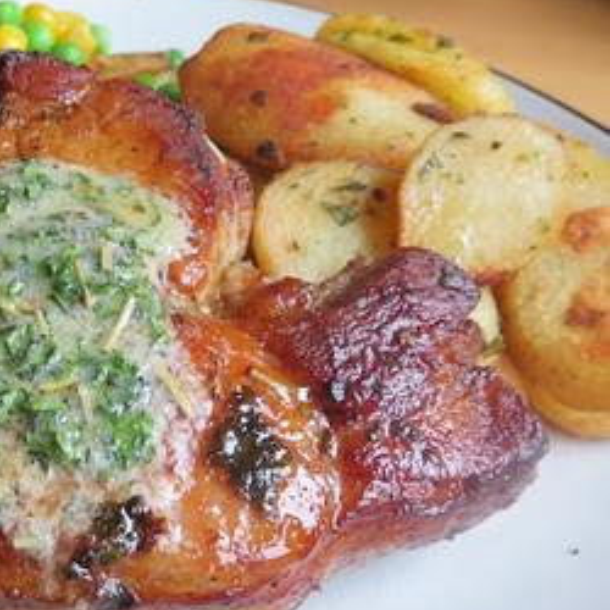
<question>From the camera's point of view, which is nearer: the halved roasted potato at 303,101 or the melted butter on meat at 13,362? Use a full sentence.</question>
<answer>Between the melted butter on meat at 13,362 and the halved roasted potato at 303,101, the nearer to the camera turns out to be the melted butter on meat.</answer>
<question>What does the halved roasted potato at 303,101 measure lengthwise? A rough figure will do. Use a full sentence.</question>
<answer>In real life, the halved roasted potato at 303,101 is about 0.05 m long.</answer>
